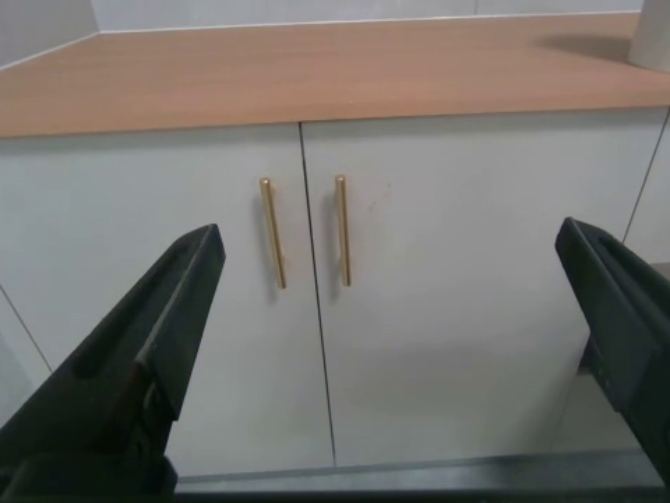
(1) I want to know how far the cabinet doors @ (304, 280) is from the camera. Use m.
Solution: 0.582 metres or so.
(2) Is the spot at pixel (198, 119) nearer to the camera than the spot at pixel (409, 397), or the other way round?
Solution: The spot at pixel (198, 119) is nearer.
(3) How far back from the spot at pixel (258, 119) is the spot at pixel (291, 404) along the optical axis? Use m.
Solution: By about 0.265 metres.
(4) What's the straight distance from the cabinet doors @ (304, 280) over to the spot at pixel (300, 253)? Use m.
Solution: Estimated: 0.042 metres.
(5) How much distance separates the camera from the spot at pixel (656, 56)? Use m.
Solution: About 0.504 metres from the camera.
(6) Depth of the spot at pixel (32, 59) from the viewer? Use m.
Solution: 0.697 metres from the camera.
